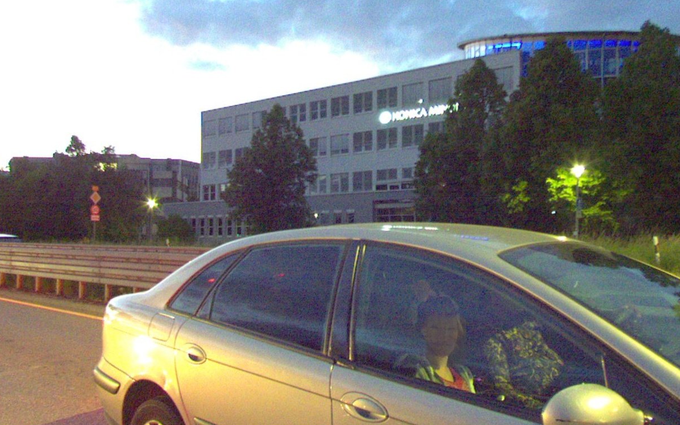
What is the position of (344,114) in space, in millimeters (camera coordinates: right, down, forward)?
(414, -9243, 54697)

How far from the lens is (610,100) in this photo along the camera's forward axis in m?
31.8

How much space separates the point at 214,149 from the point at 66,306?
55.1 m

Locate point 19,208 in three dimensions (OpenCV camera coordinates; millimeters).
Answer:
(-38990, -484, 66632)

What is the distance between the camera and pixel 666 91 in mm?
32275

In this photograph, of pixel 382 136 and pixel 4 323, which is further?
pixel 382 136

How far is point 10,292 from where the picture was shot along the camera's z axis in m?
13.3

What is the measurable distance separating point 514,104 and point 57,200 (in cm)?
5071

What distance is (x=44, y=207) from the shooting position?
60941mm

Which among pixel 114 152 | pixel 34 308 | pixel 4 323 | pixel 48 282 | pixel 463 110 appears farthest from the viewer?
pixel 114 152

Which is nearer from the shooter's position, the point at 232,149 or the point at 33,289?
the point at 33,289

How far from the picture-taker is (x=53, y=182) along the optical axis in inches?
2416

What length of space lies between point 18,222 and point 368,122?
4363cm

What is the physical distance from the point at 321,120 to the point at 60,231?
31.3 metres

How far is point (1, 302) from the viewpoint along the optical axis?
1127 centimetres

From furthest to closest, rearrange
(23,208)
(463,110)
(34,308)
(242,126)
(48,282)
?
(23,208), (242,126), (463,110), (48,282), (34,308)

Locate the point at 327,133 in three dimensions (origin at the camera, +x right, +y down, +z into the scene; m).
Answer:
(-1.26, -7.54, 55.37)

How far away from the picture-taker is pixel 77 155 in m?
63.2

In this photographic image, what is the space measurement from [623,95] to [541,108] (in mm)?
5149

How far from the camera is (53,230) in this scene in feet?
201

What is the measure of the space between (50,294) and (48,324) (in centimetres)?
483

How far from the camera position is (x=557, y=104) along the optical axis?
27.8 meters

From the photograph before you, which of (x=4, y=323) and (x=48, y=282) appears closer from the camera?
(x=4, y=323)
